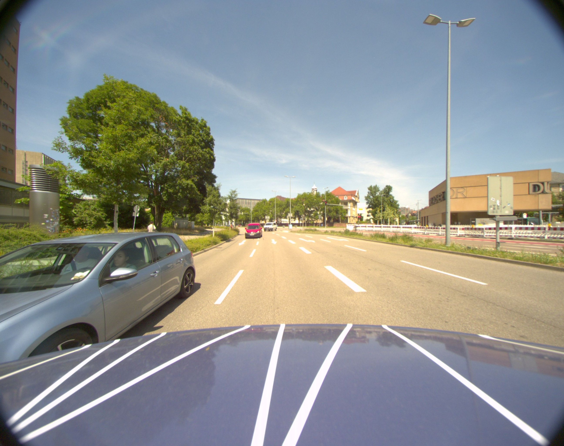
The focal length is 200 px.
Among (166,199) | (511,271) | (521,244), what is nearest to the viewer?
(511,271)

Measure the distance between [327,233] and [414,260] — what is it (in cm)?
1914

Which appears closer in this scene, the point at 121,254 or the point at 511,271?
the point at 121,254

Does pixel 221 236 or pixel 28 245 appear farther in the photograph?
pixel 221 236

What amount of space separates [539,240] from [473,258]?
14.8 meters

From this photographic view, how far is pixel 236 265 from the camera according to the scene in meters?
8.39

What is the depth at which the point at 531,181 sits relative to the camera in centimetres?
2335

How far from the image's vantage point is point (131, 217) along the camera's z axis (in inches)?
1282

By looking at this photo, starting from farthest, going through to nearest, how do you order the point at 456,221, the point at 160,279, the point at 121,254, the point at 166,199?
the point at 456,221 → the point at 166,199 → the point at 160,279 → the point at 121,254

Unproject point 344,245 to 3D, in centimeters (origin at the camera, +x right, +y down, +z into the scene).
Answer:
(456, 147, 1468)

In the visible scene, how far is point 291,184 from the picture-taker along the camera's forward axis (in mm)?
44876

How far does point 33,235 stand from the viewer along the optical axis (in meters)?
8.94

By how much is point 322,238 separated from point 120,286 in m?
20.0

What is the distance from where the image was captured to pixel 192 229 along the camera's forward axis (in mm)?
36467

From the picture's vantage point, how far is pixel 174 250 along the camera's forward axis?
441 centimetres

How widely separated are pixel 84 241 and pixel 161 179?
1593cm

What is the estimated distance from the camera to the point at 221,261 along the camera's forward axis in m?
9.36

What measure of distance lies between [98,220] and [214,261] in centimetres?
2648

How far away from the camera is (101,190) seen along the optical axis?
6.02 metres

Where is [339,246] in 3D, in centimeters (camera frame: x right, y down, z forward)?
(399, 149, 1404)

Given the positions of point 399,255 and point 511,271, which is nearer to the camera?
point 511,271

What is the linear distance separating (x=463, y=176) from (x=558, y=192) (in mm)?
92695

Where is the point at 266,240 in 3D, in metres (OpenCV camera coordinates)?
(-1.76, 1.59, 20.96)
